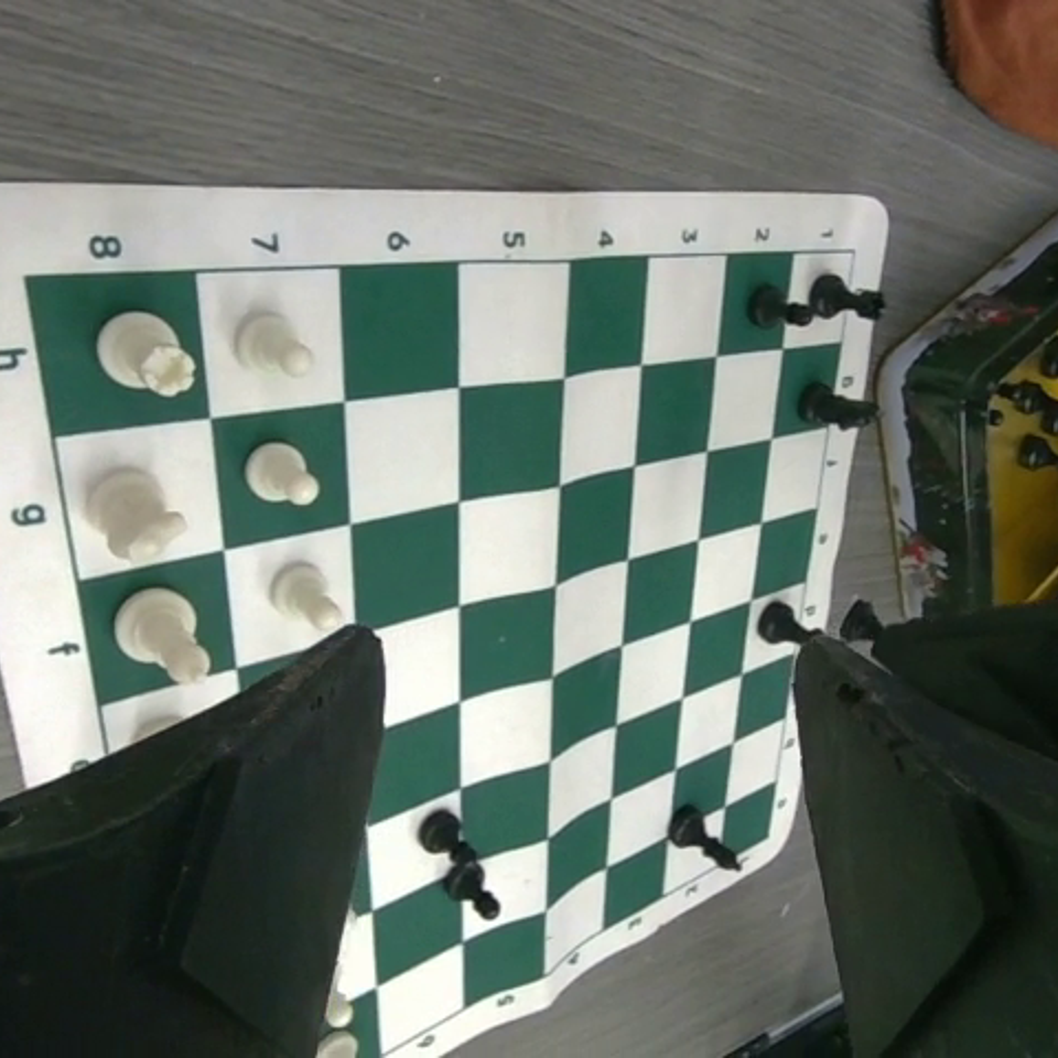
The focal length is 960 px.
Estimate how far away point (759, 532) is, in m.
0.406
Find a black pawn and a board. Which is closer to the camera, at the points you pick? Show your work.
Black pawn: at (688, 836), depth ≈ 43.9 cm
Board: at (571, 463), depth ≈ 32.7 cm
Depths: 32.7 < 43.9
Closer to the camera: board
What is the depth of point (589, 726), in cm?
37.8
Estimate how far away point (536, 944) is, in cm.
40.0
